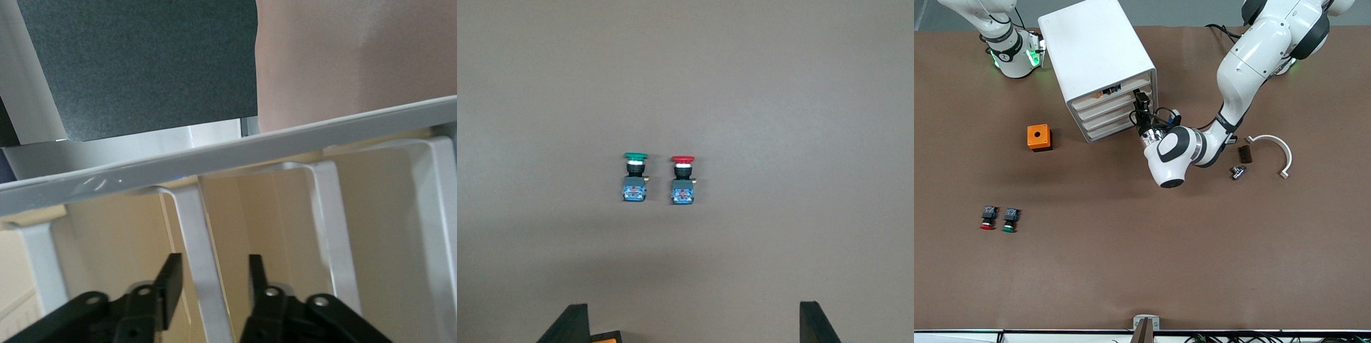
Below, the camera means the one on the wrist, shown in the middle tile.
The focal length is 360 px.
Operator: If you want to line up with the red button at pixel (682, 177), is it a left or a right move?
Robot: Left
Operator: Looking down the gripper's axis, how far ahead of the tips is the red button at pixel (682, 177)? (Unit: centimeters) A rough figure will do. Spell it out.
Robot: Forty-three centimetres
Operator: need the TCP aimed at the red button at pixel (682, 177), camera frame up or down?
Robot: Up
